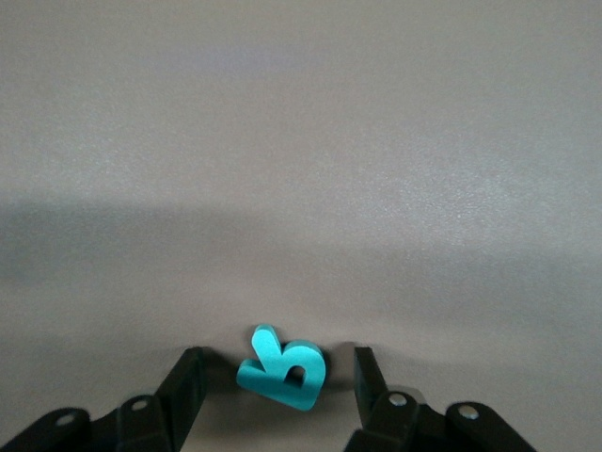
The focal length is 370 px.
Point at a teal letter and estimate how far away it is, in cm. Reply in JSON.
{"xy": [282, 367], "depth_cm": 14.8}
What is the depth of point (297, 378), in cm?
15.4
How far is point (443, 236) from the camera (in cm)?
16.0
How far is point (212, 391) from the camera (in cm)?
15.5
